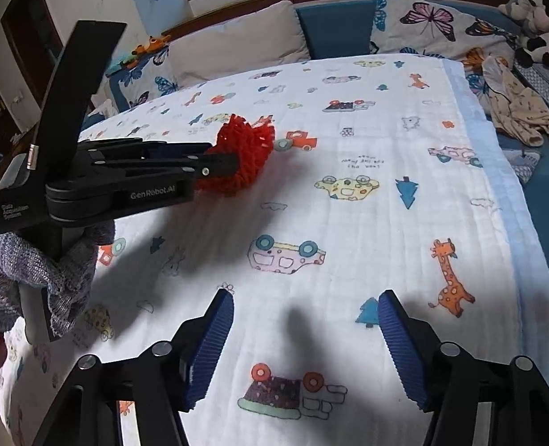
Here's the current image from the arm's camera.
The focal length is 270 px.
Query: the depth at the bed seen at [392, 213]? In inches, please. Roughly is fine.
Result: around 7 inches
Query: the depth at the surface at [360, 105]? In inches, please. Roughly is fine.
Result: around 11 inches
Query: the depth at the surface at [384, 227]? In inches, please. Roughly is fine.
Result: around 7 inches
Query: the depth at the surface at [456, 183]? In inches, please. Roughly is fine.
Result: around 7 inches
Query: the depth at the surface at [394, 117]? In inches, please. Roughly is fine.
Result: around 10 inches
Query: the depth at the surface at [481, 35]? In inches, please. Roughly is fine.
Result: around 24 inches
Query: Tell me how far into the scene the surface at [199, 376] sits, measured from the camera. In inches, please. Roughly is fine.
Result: around 3 inches
